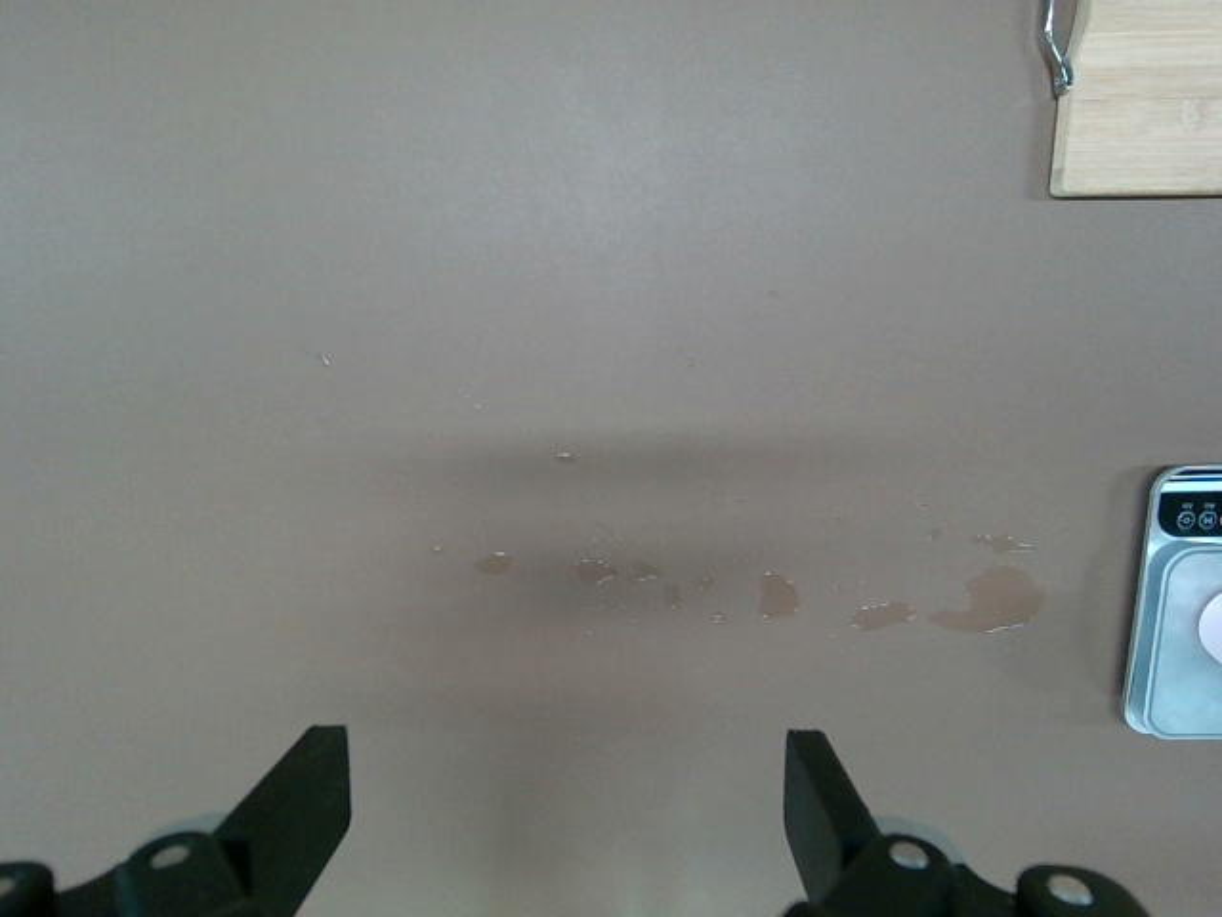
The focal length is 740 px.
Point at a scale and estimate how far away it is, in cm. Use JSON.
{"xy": [1173, 686], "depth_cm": 51.6}
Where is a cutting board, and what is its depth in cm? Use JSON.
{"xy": [1138, 119], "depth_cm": 45.7}
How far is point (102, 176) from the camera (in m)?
0.486
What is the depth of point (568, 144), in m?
0.477
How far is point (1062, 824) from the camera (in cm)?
58.3
